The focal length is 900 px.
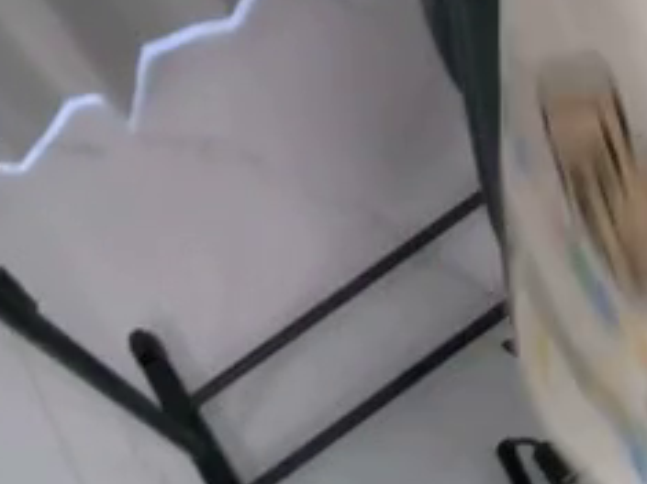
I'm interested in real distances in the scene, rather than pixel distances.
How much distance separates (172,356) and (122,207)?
0.27 meters

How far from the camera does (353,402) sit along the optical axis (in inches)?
44.41

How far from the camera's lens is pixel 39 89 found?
1.38 m

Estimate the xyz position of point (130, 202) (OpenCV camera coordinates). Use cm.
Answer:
(-29.6, -6.1, 134.7)

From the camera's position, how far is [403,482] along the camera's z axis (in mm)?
1081

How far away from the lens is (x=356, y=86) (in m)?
1.35

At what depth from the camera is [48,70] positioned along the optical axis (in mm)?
1350

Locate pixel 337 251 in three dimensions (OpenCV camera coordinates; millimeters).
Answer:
(16, 12, 1230)

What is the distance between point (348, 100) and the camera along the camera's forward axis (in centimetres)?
134.0

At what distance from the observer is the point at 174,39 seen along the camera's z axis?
1444 mm

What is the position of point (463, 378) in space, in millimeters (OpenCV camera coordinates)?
(168, 164, 1123)

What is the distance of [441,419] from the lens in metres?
1.11

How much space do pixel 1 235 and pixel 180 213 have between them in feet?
0.97

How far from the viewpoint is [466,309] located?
45.59 inches

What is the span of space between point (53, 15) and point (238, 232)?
418mm
